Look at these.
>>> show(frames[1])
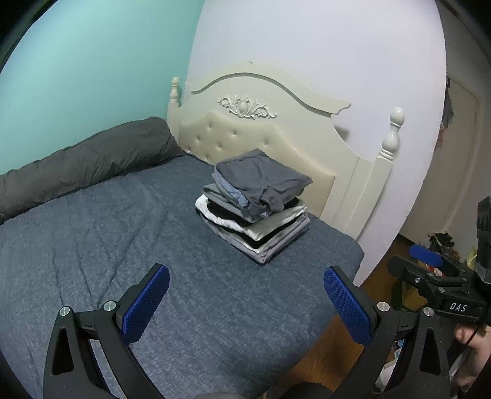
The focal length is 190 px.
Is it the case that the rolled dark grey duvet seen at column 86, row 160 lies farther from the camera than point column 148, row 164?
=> no
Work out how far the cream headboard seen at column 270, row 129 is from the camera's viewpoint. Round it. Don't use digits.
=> eighty-two centimetres
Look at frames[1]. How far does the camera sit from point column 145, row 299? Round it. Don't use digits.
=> eight centimetres
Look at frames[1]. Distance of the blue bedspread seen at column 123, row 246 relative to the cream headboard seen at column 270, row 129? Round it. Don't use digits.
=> seventy-eight centimetres
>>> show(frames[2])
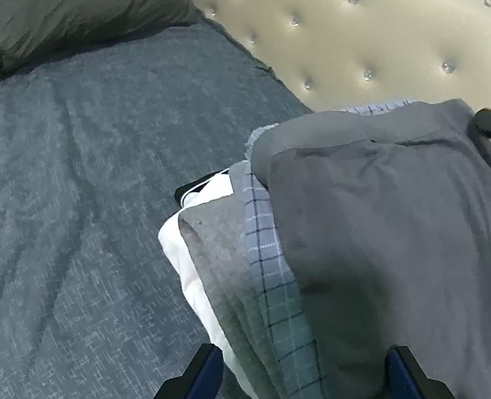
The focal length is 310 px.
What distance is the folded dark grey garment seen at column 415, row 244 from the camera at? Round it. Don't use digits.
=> thirteen centimetres
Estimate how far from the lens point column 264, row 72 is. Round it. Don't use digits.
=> sixty-four centimetres
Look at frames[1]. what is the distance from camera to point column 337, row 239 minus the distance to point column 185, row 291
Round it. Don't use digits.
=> twenty-three centimetres
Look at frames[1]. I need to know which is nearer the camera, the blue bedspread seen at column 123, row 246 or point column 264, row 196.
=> point column 264, row 196
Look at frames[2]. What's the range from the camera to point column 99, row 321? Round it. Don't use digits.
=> thirty-two centimetres
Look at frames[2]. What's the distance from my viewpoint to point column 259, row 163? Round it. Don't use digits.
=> sixteen centimetres
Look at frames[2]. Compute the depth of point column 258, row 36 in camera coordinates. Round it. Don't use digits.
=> sixty-five centimetres
